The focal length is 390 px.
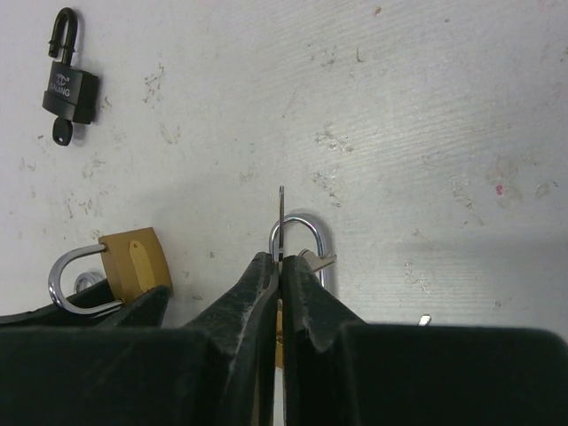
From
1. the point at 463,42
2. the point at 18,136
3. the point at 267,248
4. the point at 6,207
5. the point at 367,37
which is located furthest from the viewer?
the point at 6,207

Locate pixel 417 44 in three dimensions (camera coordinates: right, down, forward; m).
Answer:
(0.080, -0.101, 0.228)

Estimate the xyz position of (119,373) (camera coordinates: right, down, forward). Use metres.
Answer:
(-0.014, 0.013, 0.032)

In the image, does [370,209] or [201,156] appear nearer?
[370,209]

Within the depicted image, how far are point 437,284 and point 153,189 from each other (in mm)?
255

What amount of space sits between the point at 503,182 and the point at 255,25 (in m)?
0.200

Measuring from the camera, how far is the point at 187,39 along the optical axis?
1.037 ft

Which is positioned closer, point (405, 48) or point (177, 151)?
point (405, 48)

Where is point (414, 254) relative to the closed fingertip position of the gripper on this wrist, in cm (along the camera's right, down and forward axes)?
(8.4, 0.8, 9.3)

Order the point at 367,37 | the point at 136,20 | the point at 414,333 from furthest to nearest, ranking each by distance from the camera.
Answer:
the point at 136,20, the point at 367,37, the point at 414,333

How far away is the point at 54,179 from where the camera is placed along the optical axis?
0.436 metres

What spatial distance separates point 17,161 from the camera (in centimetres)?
47.3

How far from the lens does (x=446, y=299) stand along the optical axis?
0.236m

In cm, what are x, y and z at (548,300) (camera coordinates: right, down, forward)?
(14.6, 4.8, 20.9)

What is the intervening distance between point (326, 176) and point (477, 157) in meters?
0.095

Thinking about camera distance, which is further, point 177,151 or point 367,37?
point 177,151

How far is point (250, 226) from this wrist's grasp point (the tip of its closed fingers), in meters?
0.157

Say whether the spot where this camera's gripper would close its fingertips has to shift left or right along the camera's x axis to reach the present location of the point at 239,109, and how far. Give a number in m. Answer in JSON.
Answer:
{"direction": "left", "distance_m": 0.033}

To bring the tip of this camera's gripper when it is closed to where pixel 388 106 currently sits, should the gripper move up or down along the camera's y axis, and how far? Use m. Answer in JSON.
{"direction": "up", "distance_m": 0.085}

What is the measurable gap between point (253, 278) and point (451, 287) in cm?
16.7

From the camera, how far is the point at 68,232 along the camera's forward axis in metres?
0.433

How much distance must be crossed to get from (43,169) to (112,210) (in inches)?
5.01

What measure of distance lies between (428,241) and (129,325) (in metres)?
0.222

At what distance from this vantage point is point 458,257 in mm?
230

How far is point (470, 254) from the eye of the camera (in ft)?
0.742

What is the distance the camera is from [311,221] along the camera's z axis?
27.6cm

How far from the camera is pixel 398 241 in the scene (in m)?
0.247
